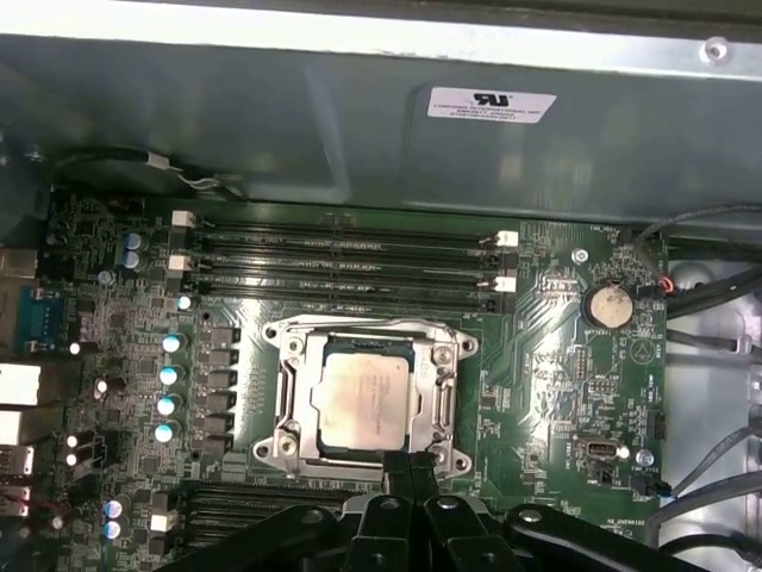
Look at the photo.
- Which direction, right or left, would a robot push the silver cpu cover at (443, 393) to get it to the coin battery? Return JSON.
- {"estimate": "right"}
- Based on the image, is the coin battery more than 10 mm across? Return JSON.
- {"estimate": true}
